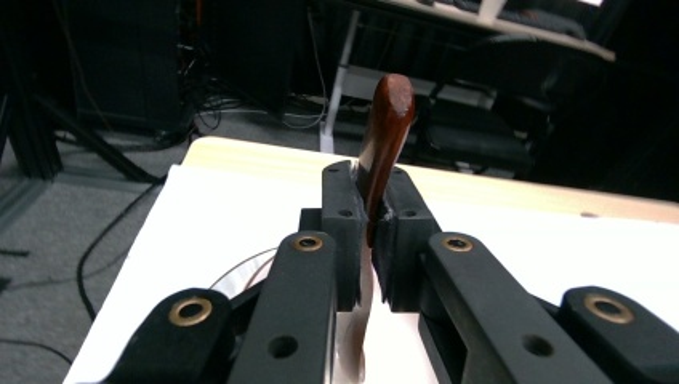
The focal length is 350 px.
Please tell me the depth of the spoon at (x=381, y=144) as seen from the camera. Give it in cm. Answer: Approximately 8.2 centimeters.
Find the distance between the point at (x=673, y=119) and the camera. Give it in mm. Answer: Approximately 1154 millimeters.
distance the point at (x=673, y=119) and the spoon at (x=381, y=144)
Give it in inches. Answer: Approximately 61.5 inches.
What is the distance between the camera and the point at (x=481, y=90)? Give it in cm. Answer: Approximately 170.4 centimeters.
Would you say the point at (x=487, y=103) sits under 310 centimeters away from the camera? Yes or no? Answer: Yes.
